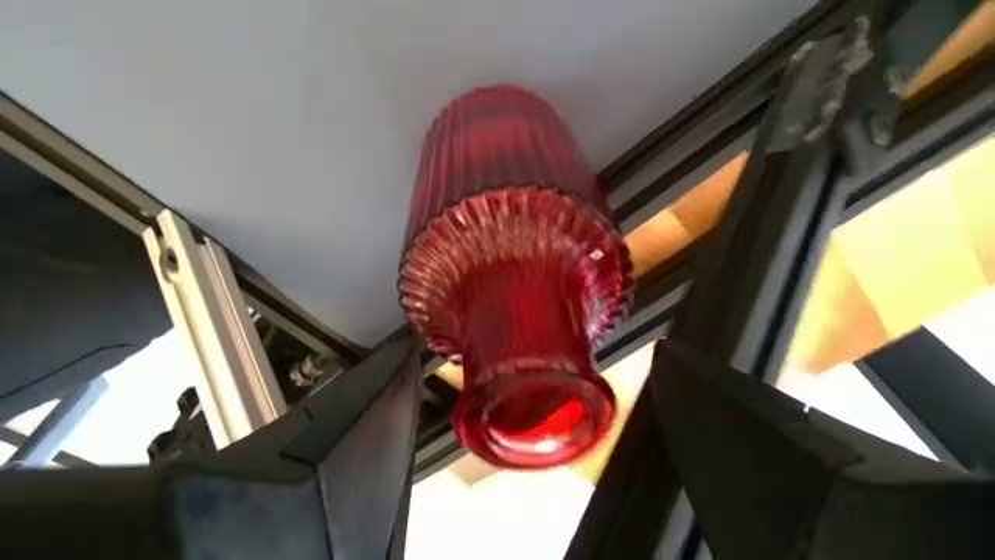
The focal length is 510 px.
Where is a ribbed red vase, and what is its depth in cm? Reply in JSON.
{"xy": [513, 296], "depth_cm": 10.8}
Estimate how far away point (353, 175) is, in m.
0.196
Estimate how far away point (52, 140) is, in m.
0.183
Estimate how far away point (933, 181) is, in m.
0.200
